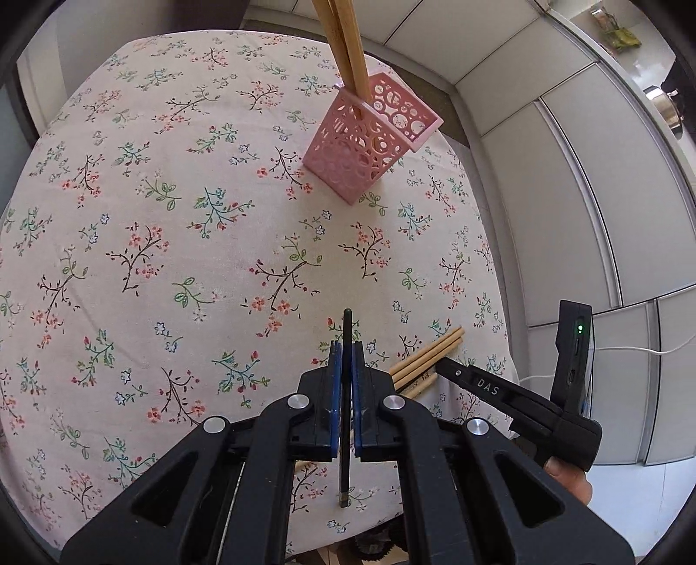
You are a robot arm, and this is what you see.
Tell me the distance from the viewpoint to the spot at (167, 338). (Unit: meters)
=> I'd estimate 0.158 m.
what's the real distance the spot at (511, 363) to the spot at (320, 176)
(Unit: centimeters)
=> About 35.5 cm.
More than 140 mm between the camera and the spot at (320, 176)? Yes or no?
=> yes
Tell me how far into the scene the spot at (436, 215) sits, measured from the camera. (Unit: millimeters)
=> The camera is 313 mm from the spot at (436, 215).
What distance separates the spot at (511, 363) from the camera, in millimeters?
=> It's 327 mm away.
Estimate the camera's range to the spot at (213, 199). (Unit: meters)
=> Around 0.196 m.
